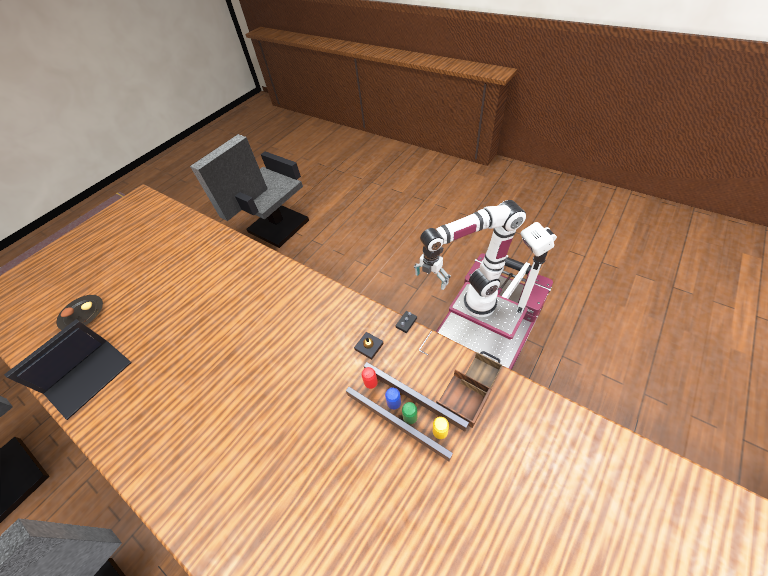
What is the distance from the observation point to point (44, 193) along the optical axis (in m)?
4.033

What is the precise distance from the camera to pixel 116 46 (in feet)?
13.259

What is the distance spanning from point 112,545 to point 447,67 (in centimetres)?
416.7

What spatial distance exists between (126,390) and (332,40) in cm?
412.8

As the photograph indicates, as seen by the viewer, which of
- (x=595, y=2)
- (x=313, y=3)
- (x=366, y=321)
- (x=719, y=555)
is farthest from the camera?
(x=313, y=3)

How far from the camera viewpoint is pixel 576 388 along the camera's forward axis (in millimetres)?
2399

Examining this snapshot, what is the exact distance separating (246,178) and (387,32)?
223.2cm

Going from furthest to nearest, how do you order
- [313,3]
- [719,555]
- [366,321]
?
[313,3] → [366,321] → [719,555]

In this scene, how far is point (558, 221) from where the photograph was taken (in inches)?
131.39

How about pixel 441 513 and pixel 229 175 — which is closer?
pixel 441 513

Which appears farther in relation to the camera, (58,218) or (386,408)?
(58,218)

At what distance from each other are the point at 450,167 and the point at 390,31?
1498 millimetres

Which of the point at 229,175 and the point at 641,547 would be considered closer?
the point at 641,547

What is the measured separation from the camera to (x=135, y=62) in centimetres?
424.5

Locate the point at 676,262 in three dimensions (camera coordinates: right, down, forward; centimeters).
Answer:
(237.1, -20.7, 294.3)

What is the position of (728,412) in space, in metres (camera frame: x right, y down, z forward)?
(2.115, 0.764, 2.230)

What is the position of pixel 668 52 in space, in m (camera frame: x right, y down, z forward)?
(2.094, -1.733, 2.673)

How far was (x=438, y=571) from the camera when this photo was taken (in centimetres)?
130.2

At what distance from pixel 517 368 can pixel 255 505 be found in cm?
181.3

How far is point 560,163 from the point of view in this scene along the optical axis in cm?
370.7

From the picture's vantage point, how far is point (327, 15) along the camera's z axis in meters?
4.018

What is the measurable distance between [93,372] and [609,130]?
4219 millimetres

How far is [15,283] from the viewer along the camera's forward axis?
94.12 inches
